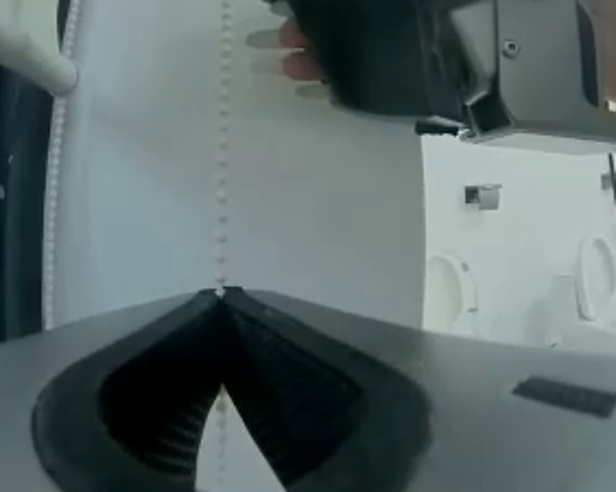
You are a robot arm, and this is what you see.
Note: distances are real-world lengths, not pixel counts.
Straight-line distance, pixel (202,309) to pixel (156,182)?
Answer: approximately 101 mm
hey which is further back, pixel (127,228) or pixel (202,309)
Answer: pixel (127,228)
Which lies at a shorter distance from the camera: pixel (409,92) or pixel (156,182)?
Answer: pixel (409,92)
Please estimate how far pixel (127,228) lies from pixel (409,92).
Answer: approximately 161 mm
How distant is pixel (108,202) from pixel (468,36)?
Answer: approximately 190 mm
